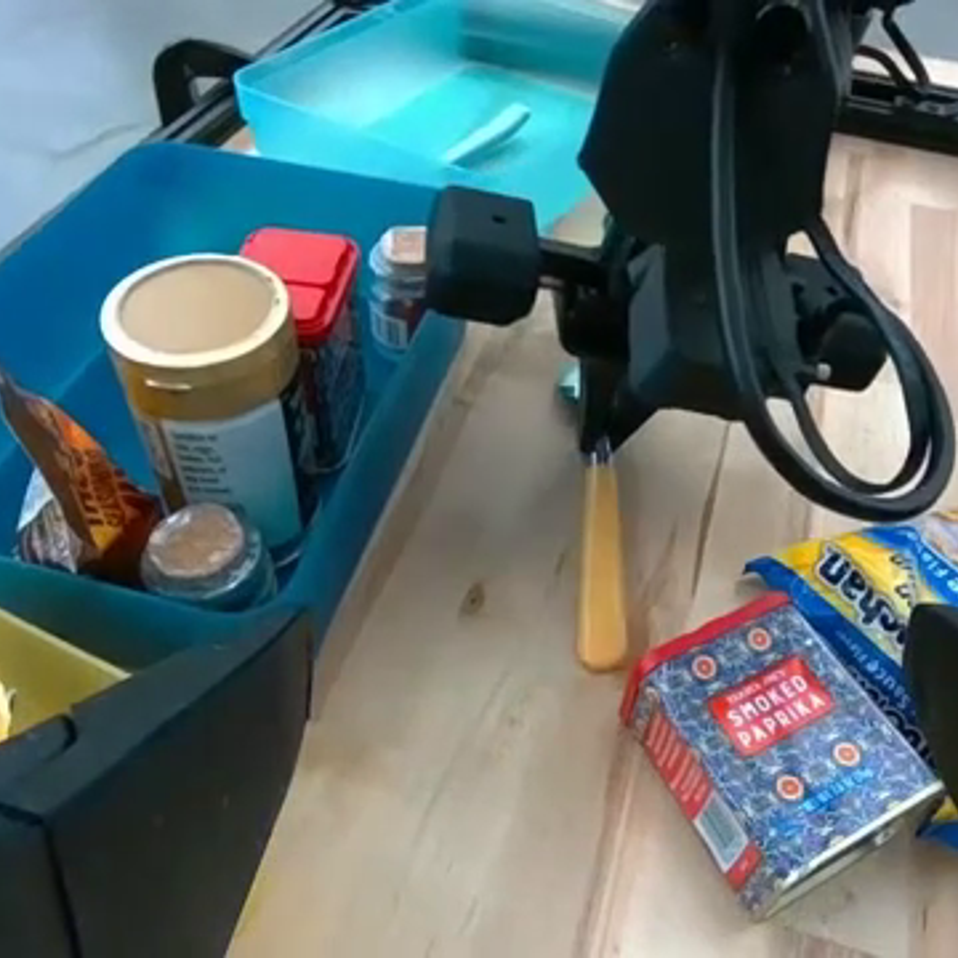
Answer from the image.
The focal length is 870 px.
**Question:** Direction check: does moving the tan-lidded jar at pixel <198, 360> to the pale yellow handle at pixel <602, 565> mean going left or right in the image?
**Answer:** right

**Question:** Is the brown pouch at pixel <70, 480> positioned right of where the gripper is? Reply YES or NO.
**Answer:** NO.

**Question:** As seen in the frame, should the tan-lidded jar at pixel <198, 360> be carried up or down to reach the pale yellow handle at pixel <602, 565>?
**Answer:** down

